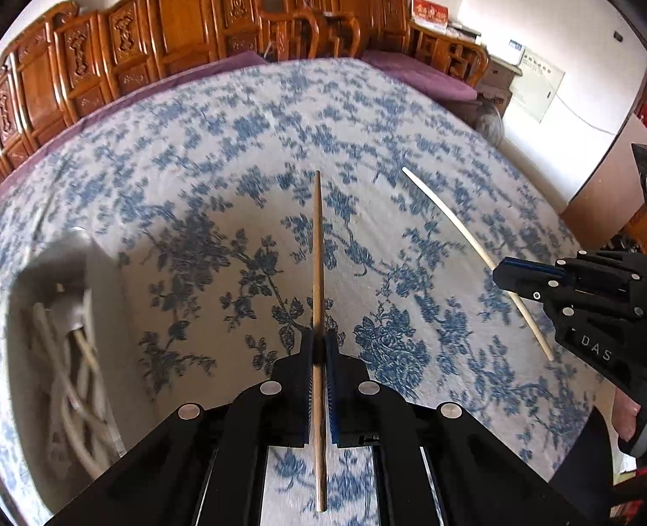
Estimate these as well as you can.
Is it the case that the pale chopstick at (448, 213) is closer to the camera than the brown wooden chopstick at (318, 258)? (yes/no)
no
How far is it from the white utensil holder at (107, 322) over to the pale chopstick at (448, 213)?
The distance is about 29.5 centimeters.
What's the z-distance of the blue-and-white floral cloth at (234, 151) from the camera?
26.7 centimeters, roughly.
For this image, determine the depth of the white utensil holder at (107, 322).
12.1 centimeters, roughly.
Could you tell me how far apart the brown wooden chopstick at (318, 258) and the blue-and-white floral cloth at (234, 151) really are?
It's about 18.7 centimeters.
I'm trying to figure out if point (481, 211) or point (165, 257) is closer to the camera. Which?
It looks like point (165, 257) is nearer.
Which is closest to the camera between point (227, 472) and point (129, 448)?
Pretty sure it's point (227, 472).
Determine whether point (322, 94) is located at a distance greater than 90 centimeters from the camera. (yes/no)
no
